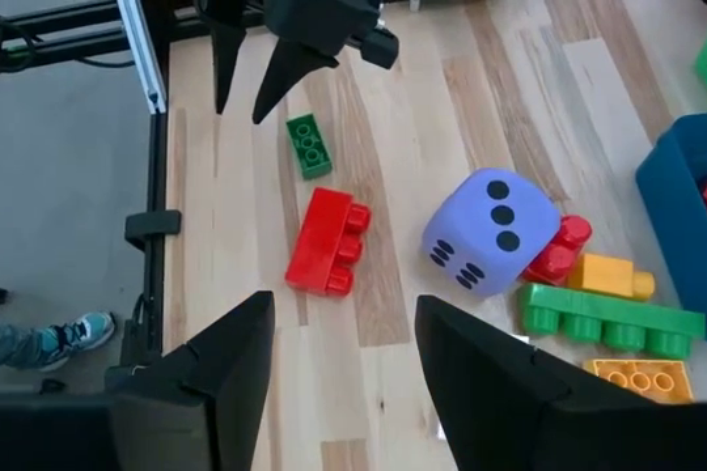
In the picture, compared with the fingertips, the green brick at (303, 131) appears higher.
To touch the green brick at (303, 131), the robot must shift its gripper 13 mm left, 3 mm up and 361 mm forward.
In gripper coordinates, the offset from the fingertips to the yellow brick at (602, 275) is 234 mm right, 95 mm down and 218 mm forward.
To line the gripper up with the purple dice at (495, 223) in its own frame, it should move 135 mm right and 48 mm down.
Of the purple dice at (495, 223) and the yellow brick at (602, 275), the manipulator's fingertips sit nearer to the purple dice.
